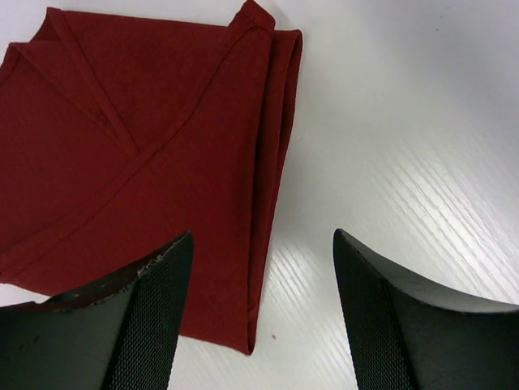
How far left/right must the TCP travel to sit in line with the napkin at [146, 154] in inches? Roughly is fine.
Something like 4 in to the left.
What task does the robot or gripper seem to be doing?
It seems to be folding or handling a piece of fabric.
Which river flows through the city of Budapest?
The Danube flows through Budapest.
gripper pushed 8 in where it points... still short of the napkin at [146, 154]?
No.
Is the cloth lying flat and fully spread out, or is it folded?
The cloth is folded over itself in layers.
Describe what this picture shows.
A dark red piece of folded fabric lies on a pale, plain surface, with two black gripper fingers reaching in from the bottom of the view.
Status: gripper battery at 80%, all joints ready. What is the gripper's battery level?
80%
